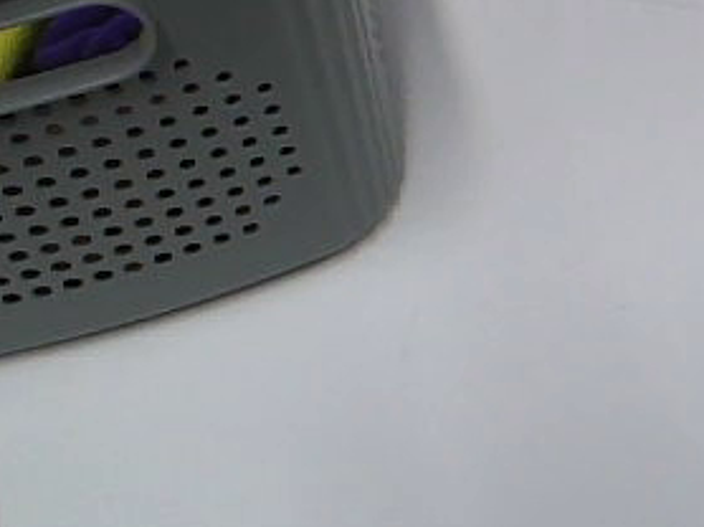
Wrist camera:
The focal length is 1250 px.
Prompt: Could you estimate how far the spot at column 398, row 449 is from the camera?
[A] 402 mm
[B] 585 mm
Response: A

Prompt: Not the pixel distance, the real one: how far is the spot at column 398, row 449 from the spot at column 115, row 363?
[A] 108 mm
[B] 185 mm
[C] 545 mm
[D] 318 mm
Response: A

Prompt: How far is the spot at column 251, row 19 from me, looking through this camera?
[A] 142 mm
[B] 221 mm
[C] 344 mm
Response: C

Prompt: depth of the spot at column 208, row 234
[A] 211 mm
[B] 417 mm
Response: B

